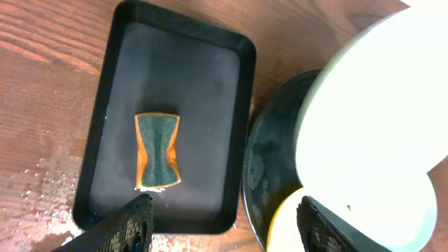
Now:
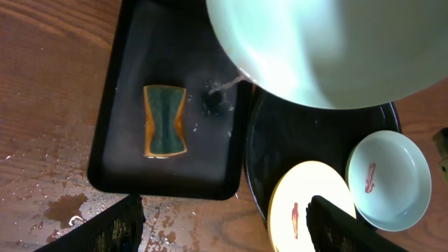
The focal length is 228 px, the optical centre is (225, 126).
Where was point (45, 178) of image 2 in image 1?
[28, 217]
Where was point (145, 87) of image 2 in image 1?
[136, 116]
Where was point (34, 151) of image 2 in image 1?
[16, 188]
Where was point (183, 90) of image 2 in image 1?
[176, 118]
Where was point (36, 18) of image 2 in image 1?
[19, 45]
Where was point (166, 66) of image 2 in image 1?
[159, 91]
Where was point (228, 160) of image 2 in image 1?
[225, 188]
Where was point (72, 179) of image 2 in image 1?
[57, 216]
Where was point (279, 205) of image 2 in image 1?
[279, 234]
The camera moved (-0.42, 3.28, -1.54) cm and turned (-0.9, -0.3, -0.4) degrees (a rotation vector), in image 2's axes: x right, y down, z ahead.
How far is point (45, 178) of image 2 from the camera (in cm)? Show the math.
Same point in image 1: (28, 217)
Lens distortion: small
With the camera's turn undone = (28, 217) rotated by (0.9, 0.3, 0.4) degrees = (31, 211)
Parallax in y = 211 - 178 = 33 px
Pixels from centre = 211 - 126 = 85 px
Depth = (focal length * move down - pixels from centre * move ahead) / parallax = (228 * 3.28 - 85 * (-1.54)) / 33 = (747.84 - (-130.9)) / 33 = 878.74 / 33 = 26.6 cm
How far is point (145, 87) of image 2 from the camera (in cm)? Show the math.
Same point in image 1: (136, 116)
Lens distortion: small
With the camera's turn undone = (136, 116) rotated by (0.9, 0.3, 0.4) degrees = (137, 112)
Parallax in y = 112 - 87 = 25 px
Pixels from centre = 112 - 126 = -14 px
Depth = (focal length * move down - pixels from centre * move ahead) / parallax = (228 * 3.28 - (-14) * (-1.54)) / 25 = (747.84 - 21.56) / 25 = 726.28 / 25 = 29.1 cm
